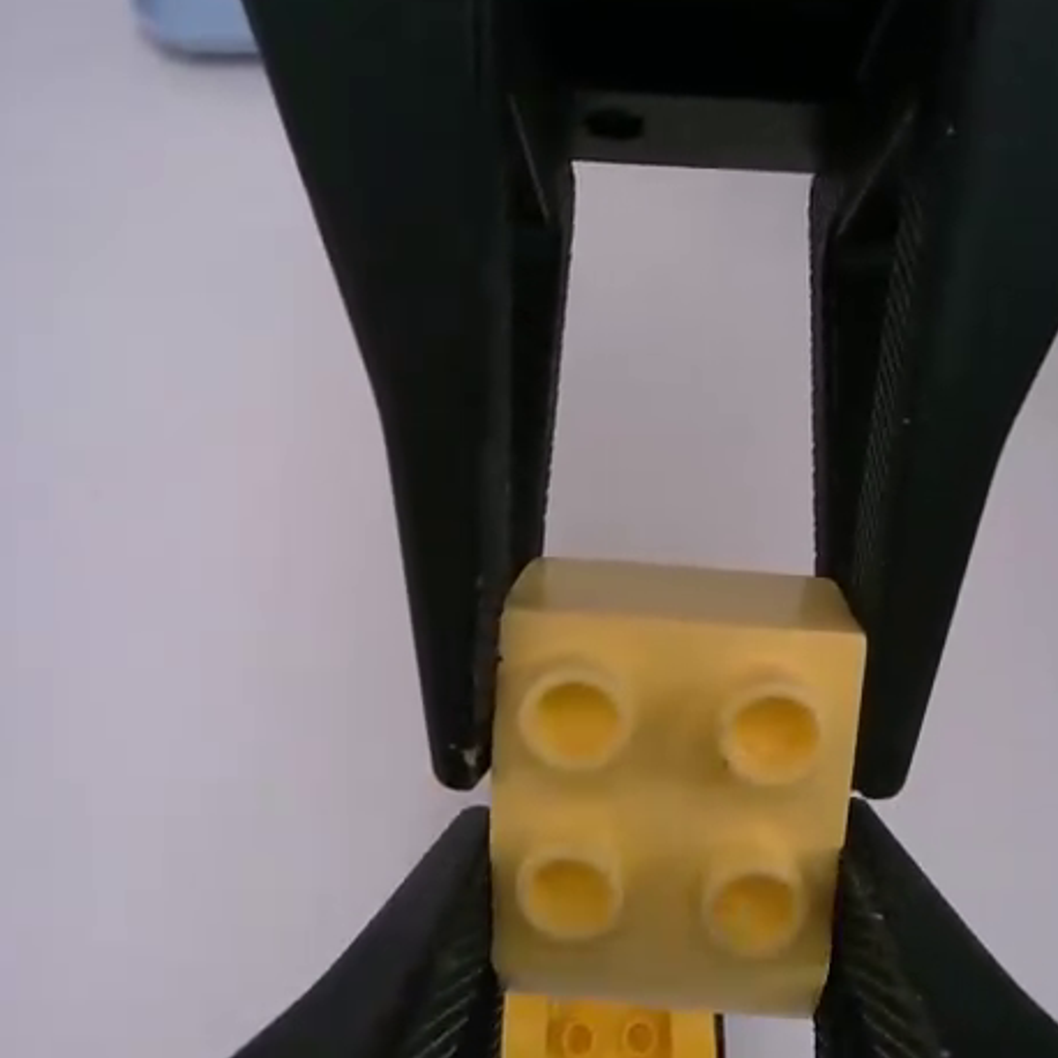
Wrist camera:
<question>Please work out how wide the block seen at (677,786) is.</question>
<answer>3.0 cm</answer>
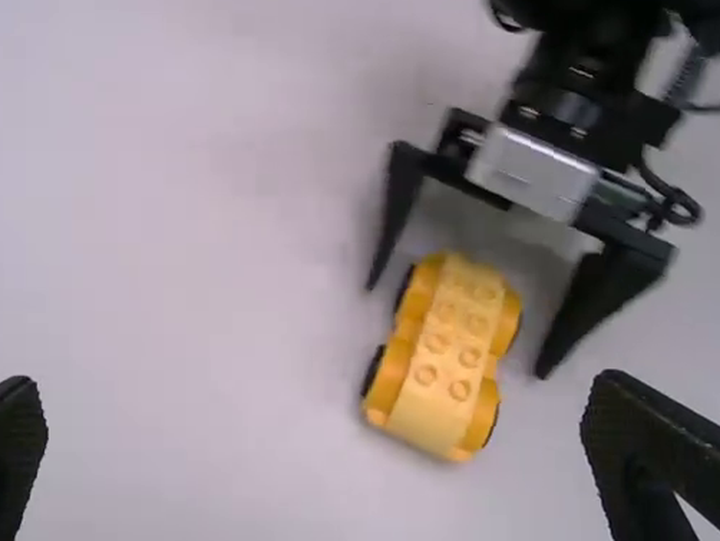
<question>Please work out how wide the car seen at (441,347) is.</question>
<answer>5.2 cm</answer>
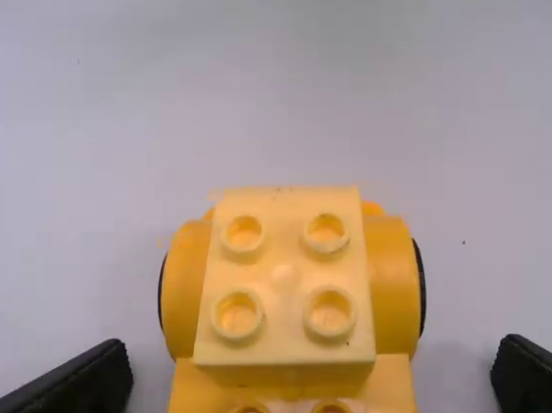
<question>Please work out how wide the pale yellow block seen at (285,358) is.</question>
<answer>3.2 cm</answer>
